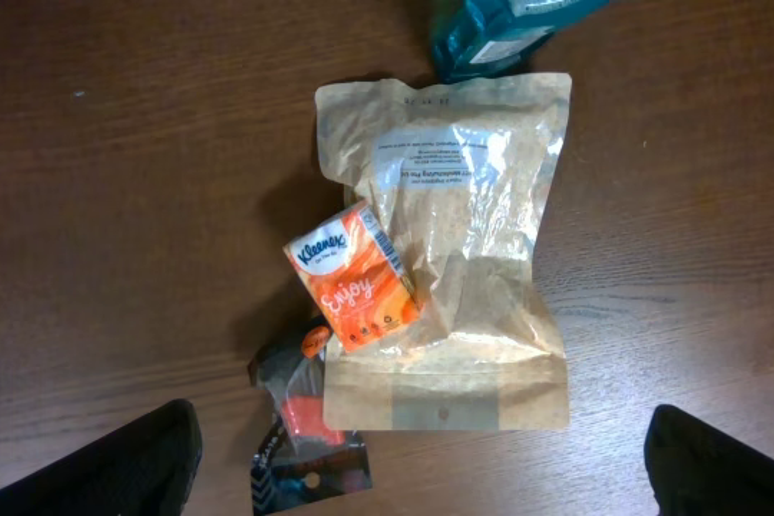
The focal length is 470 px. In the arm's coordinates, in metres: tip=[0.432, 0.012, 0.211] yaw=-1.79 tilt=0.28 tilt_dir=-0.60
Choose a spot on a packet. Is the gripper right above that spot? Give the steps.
Packet: pixel (344, 258)
Going straight down, the gripper lands at: (390, 268)
Error right in the image ≈ -0.026 m
Error up in the image ≈ 0.006 m
Image right, in the arm's axes = (cos(yaw), sin(yaw)) = (cos(-1.79), sin(-1.79)) = (-0.217, -0.976)
Image up, in the arm's axes = (-sin(yaw), cos(yaw)) = (0.976, -0.217)
Move = error right · image right + error up · image up = -0.026 · (-0.217, -0.976) + 0.006 · (0.976, -0.217) = (0.011, 0.024) m
New position = tip + move = (0.432, 0.012) + (0.011, 0.024) = (0.443, 0.036) m
Distance to move = √(0.011² + 0.024²) = 0.026 m
Lined up (within 0.02 m)? 0.026 ≥ 0.02, so no
